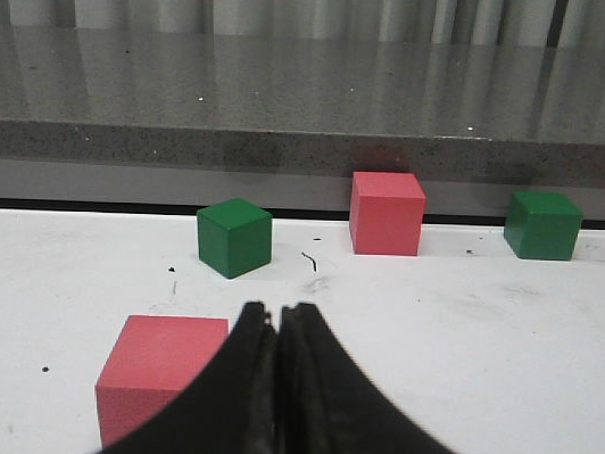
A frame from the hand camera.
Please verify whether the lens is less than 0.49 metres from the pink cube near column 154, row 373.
yes

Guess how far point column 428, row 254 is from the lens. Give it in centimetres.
53.4 centimetres

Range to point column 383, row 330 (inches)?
16.7 inches

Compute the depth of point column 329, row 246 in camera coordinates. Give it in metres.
0.538 metres

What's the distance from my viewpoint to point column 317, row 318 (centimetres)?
11.4 centimetres

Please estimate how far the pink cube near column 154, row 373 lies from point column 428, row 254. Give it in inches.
12.6 inches

